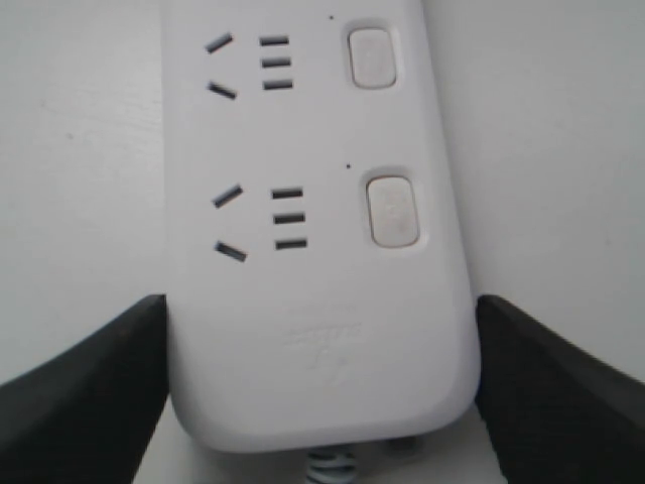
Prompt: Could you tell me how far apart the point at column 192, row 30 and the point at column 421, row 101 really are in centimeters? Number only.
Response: 5.8

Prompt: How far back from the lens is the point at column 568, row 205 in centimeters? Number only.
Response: 14.9

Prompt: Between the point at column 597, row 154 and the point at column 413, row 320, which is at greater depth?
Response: point at column 597, row 154

